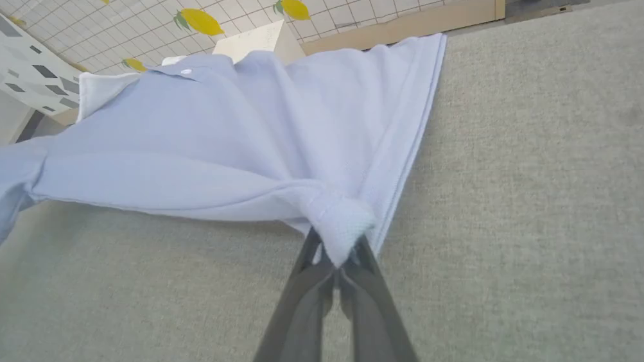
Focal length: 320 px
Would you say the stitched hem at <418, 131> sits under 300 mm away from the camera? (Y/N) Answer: Y
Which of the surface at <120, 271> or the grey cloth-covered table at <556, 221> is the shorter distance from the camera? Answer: the grey cloth-covered table at <556, 221>
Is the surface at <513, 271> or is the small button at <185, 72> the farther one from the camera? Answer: the small button at <185, 72>
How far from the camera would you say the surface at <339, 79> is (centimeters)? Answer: approximately 23.6 cm
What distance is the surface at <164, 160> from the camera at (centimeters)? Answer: approximately 22.6 cm
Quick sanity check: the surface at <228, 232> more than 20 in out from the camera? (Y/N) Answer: N
